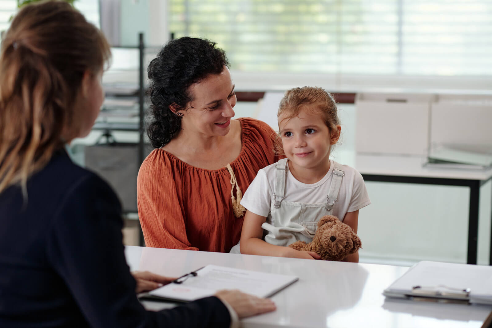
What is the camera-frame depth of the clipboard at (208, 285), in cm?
197.1
